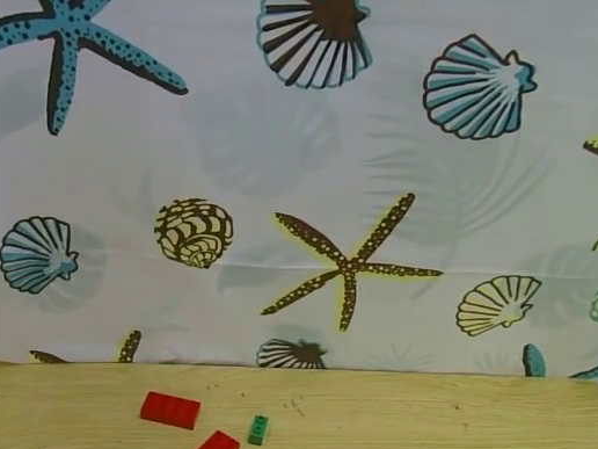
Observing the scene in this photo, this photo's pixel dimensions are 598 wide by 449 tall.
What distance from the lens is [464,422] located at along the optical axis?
2.477ft

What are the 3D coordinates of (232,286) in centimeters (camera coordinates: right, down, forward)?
(-7.7, 7.8, 69.2)

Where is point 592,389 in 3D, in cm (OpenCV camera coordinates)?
(37.9, 24.1, 83.6)

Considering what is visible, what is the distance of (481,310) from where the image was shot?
29.80 inches

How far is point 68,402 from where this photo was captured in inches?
26.60

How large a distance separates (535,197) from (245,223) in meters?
0.290

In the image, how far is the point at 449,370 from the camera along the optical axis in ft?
2.710

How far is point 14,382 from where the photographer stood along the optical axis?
2.263ft

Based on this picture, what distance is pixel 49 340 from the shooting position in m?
0.704

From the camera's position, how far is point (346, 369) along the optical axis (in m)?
0.804

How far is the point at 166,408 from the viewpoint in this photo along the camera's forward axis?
665mm

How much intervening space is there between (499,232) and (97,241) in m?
0.425

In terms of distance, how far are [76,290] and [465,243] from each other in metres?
0.434

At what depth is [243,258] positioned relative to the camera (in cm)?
66.7

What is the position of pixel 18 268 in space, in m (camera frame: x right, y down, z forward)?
(-0.305, 0.052, 0.635)
